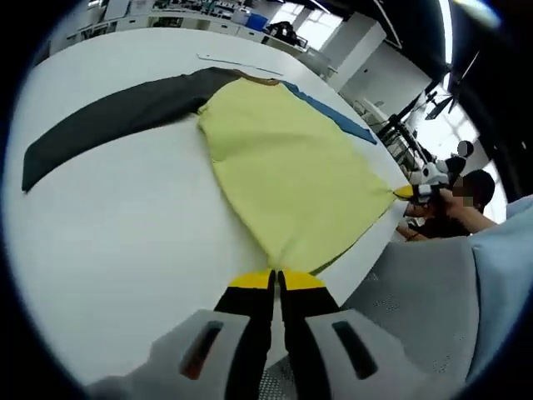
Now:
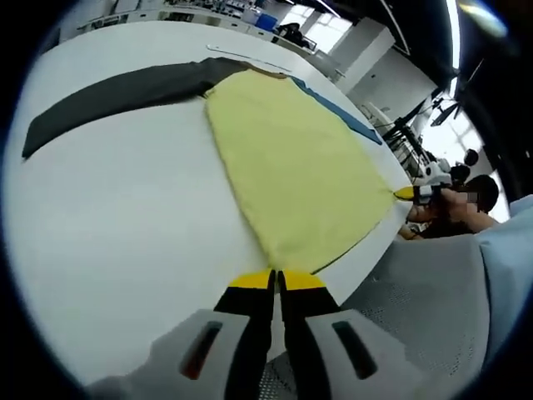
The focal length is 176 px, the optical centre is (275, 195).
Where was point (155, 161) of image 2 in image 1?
[157, 187]
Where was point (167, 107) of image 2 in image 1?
[163, 129]
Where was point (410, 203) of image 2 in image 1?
[408, 202]
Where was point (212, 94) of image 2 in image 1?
[205, 111]
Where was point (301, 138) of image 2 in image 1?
[296, 149]
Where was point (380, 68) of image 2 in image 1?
[372, 63]
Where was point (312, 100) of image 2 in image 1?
[305, 105]
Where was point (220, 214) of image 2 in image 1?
[223, 235]
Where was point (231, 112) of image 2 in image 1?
[225, 129]
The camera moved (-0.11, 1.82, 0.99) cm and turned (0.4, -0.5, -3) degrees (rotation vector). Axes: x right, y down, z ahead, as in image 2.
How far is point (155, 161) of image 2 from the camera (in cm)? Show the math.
Same point in image 1: (157, 187)
Lens distortion: too large to triangulate
Depth ≈ 12.5 cm
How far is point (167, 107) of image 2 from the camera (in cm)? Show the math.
Same point in image 1: (163, 129)
Lens distortion: too large to triangulate
Depth ≈ 15.9 cm
